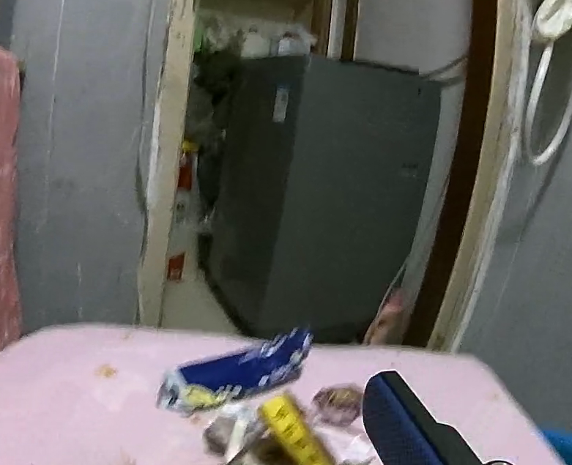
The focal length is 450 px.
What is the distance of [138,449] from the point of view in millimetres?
234

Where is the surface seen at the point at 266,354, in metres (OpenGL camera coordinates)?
(-0.014, -0.098, -0.355)

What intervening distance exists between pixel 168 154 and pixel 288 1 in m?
1.55

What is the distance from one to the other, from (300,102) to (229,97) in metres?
0.53

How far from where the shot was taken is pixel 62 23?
53.0cm

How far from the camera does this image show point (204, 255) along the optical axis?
1695mm

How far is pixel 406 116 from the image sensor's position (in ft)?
4.01

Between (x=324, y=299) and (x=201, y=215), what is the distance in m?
0.62

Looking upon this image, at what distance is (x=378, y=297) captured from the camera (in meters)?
1.37

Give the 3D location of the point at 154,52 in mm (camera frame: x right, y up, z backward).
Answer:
(-181, 267, -602)

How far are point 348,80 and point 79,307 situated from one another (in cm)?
83.8

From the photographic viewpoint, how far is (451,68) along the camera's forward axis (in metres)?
1.24

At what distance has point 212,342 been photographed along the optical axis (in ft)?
1.22

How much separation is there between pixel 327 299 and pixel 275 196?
0.35 m

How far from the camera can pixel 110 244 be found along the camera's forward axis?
26.07 inches

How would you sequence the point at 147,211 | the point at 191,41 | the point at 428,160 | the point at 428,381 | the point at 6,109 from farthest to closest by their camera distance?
the point at 428,160 > the point at 147,211 > the point at 191,41 > the point at 6,109 > the point at 428,381

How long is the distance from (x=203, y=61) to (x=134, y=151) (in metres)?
1.08

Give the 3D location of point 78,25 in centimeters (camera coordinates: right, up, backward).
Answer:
(-27.8, 30.2, -54.1)

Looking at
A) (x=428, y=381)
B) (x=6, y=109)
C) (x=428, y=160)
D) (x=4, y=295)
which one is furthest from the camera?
(x=428, y=160)

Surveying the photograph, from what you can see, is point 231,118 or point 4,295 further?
point 231,118

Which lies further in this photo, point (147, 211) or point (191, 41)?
point (147, 211)

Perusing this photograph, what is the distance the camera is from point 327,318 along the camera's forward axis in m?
1.33

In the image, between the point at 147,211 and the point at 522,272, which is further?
the point at 522,272
